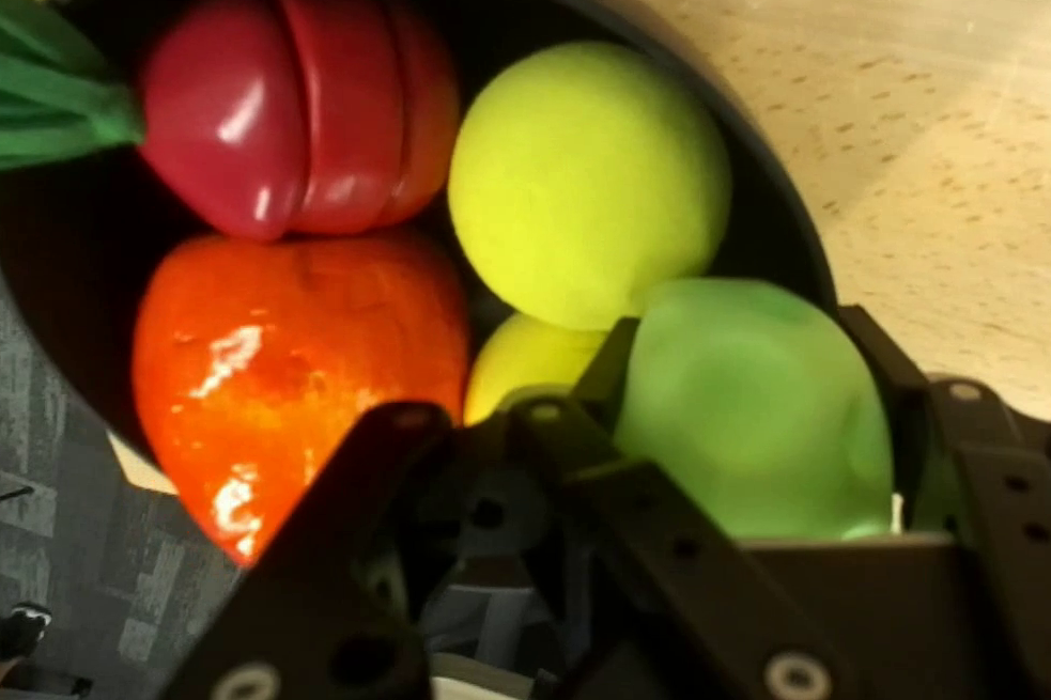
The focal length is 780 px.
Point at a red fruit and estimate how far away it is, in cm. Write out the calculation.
Position in the image: (296, 332)
Edges: (152, 447), (438, 252)
Apparent size = √((438 - 152)² + (447 - 252)²) = 346 px
Actual size ≈ 7.1 cm
Distance from the camera = focal length × actual size / apparent size = 780 × 7.1 / 346 = 16.0 cm
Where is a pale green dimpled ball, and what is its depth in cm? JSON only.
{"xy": [590, 170], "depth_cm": 14.6}
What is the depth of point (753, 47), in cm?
16.3
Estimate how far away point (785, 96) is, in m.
0.168
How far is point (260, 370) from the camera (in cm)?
15.4
